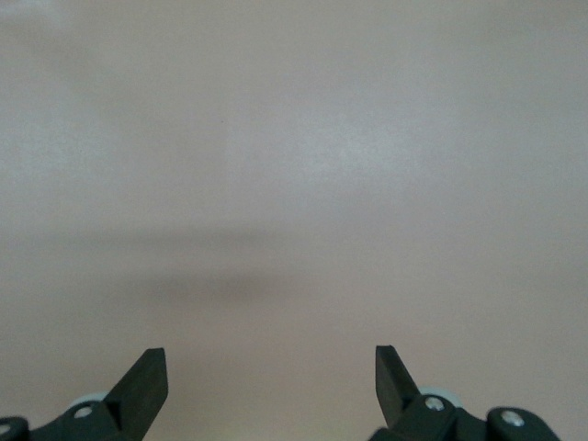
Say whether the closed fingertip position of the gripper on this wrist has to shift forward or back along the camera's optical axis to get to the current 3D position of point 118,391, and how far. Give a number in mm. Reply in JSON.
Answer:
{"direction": "back", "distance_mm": 50}

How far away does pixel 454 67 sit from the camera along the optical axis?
0.599m

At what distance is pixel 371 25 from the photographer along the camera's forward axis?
591 millimetres

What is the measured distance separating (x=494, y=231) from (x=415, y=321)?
215 millimetres

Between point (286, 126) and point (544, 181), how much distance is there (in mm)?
464

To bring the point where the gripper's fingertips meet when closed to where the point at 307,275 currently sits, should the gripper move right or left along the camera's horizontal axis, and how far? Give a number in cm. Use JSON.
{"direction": "right", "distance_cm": 3.1}

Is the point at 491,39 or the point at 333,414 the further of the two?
the point at 333,414

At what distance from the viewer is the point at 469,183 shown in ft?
2.040

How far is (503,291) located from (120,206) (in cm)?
70.4

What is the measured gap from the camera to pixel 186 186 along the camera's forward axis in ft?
2.036

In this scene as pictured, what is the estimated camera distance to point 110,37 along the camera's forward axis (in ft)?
1.946

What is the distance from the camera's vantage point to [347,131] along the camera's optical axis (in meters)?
0.612

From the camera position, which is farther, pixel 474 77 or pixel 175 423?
pixel 175 423

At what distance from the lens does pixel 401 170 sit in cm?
61.9

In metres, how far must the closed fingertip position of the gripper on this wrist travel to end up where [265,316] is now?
0.498

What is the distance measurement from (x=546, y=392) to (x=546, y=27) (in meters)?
0.656

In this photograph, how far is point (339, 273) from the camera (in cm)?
63.9

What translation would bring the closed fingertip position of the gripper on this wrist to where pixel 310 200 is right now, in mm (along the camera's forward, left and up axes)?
(461, -35, 97)

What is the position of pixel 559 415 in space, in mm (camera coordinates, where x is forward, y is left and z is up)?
(669, -500, -368)

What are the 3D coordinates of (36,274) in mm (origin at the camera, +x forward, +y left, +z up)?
(637, 470, -95)

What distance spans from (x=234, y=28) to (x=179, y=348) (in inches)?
22.52

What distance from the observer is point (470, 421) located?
4.10 inches

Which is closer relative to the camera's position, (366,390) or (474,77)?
(474,77)

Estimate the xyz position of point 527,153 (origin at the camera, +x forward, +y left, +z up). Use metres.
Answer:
(0.616, -0.405, 0.119)

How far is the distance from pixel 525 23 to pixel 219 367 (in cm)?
80.4
